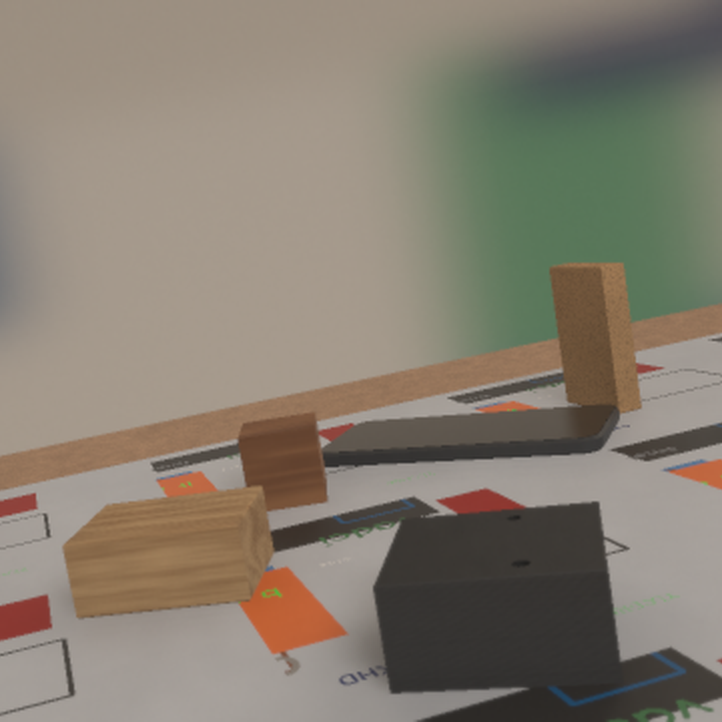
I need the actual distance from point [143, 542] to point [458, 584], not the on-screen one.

146 millimeters

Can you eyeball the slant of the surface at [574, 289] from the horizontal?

90°

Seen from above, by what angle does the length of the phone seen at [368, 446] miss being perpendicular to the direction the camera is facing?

21°

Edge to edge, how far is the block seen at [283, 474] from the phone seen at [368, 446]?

28 millimeters

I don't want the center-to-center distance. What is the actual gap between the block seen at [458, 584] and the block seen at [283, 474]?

153 millimeters

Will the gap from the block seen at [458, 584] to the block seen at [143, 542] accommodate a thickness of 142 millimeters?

nope

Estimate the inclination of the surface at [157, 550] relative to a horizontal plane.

90°

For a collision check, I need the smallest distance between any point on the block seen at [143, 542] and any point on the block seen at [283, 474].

65 millimeters

